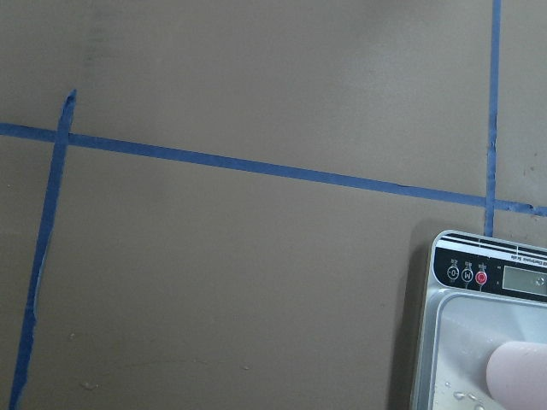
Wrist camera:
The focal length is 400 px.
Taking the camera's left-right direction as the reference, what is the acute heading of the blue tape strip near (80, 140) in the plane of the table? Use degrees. 7
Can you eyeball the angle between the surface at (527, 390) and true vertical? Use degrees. 3
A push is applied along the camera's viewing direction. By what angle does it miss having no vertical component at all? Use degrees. 77
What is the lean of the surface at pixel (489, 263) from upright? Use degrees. 89
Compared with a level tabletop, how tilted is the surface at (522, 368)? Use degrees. 86
